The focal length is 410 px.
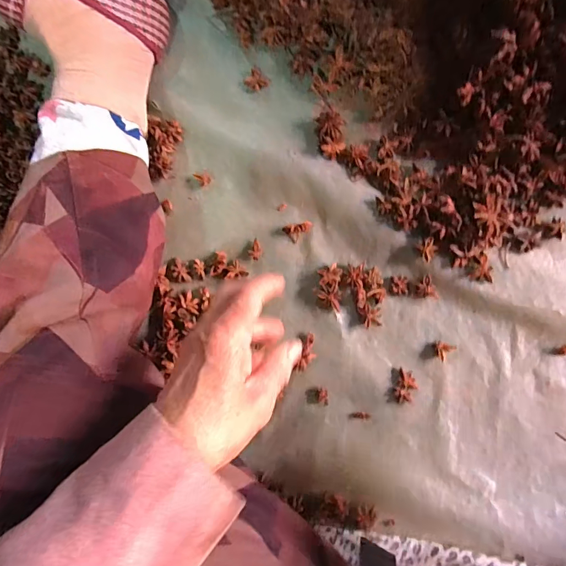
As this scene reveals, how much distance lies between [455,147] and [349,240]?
0.415 feet

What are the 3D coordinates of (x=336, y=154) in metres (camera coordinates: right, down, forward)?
(0.052, -0.126, 0.404)

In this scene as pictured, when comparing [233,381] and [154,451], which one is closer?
[154,451]

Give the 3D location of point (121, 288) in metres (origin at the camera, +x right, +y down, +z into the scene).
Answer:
(-0.129, 0.005, 0.332)

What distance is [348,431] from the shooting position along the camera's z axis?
0.404 metres

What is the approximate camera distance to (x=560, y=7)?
31.5cm

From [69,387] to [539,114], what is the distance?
0.430m

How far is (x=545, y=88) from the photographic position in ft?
1.108

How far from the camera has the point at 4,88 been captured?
0.451 meters

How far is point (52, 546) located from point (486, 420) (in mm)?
355

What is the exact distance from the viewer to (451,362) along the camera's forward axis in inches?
15.43

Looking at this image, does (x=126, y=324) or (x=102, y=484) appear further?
(x=126, y=324)

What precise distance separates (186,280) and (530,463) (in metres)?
0.373

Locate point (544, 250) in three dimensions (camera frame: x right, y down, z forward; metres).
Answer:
(0.239, -0.030, 0.378)

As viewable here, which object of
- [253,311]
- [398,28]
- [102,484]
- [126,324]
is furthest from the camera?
[398,28]

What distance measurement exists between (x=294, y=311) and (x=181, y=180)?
0.599 feet

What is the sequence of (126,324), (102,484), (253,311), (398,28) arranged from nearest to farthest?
(102,484) → (253,311) → (126,324) → (398,28)

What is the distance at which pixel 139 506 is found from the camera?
0.677 feet

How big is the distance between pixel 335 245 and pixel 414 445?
207 mm

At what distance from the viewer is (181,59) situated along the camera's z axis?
0.431 meters

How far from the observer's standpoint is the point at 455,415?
1.284ft

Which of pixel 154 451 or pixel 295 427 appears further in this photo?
pixel 295 427

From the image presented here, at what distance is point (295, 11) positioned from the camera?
1.237ft
